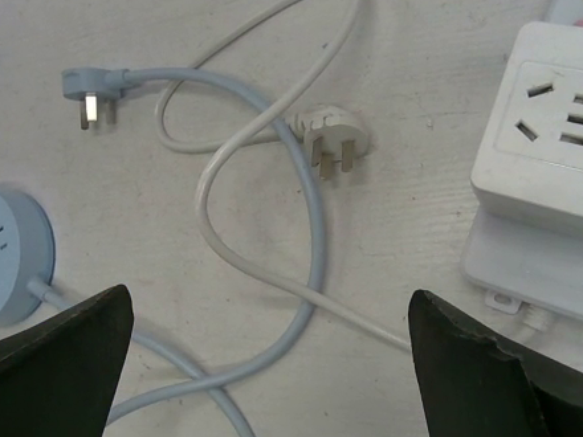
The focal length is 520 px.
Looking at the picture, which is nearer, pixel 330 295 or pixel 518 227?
pixel 518 227

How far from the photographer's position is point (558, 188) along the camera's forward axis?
0.535 ft

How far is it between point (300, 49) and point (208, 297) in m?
0.157

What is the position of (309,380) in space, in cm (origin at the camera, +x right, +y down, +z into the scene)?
(1.0, 9.0, 28.3)

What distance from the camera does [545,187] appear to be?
165 mm

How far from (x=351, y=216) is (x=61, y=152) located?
22.8cm

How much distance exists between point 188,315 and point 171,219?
0.063 m

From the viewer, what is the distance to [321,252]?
0.936ft

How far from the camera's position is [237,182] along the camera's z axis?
316 millimetres

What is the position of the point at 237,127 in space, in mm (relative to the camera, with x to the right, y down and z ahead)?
(-33, -55, 320)

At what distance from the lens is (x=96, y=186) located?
363 millimetres

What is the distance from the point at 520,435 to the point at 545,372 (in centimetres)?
1.3

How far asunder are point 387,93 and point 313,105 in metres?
0.043

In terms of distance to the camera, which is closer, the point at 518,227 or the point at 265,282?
the point at 518,227

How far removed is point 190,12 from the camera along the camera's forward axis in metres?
0.345

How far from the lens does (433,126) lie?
271 millimetres

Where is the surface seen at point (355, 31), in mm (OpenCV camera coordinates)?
(36, -105, 295)

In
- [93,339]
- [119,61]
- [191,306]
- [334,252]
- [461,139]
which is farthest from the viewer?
[119,61]

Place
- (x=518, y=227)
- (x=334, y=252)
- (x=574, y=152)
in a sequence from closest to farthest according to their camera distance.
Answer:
(x=574, y=152)
(x=518, y=227)
(x=334, y=252)

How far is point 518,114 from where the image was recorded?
170 mm

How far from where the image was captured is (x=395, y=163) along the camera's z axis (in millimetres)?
277

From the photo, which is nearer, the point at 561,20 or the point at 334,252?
the point at 561,20

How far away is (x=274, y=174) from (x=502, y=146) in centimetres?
15.7
